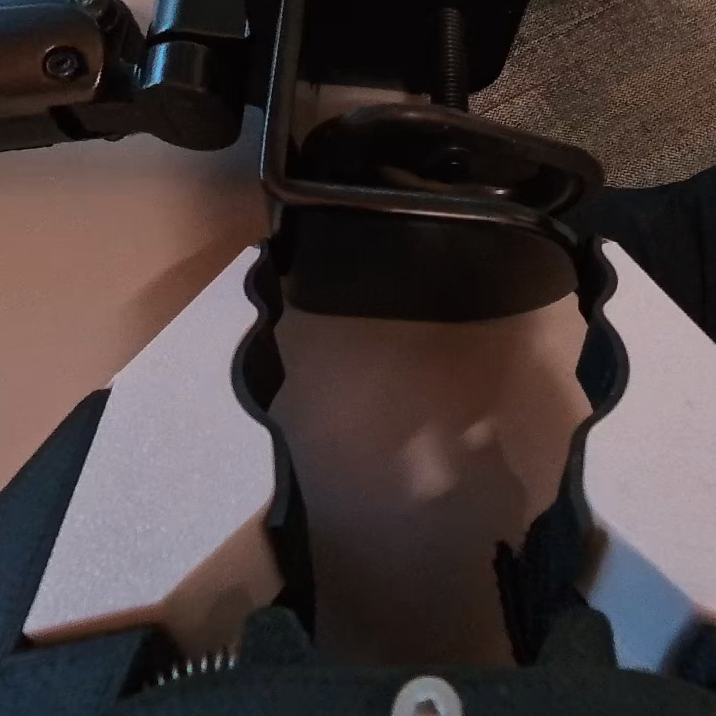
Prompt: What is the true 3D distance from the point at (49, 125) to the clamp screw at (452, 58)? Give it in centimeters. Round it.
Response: ~10 cm

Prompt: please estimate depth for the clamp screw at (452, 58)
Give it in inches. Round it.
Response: About 6 in from the camera.

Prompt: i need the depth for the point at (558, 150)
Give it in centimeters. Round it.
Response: Roughly 13 cm from the viewpoint.

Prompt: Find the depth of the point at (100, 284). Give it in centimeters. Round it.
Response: Estimated at 17 cm.

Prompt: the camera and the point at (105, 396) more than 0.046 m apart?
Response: yes

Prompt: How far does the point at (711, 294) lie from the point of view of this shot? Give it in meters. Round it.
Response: The depth is 0.36 m.

